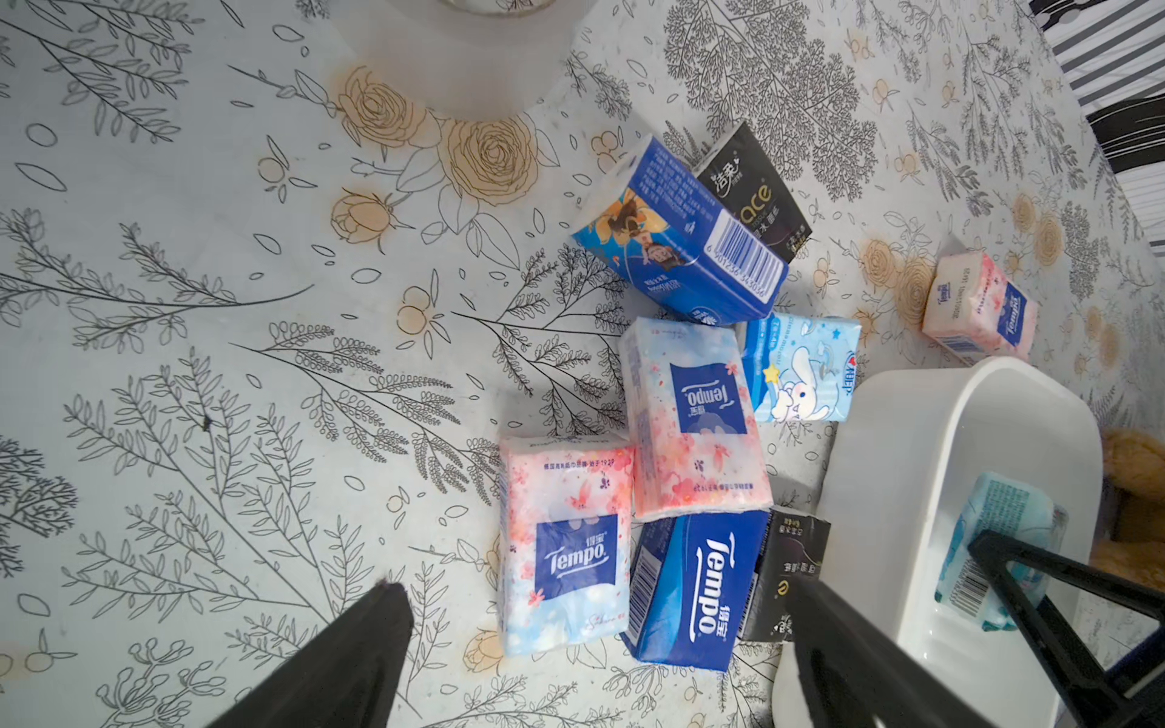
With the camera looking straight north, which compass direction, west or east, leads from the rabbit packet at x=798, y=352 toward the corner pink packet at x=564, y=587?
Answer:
west
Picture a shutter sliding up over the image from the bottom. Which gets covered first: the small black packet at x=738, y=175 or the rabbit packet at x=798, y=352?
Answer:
the rabbit packet
